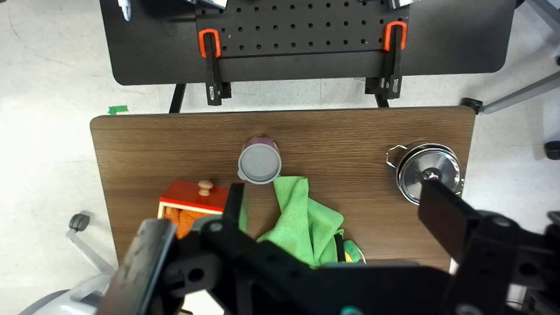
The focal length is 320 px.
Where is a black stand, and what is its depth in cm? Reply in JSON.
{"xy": [306, 69], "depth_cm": 50.4}
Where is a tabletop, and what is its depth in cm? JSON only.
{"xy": [175, 148], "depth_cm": 53.9}
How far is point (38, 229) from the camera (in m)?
1.372
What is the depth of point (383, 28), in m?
0.475
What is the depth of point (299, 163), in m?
0.558
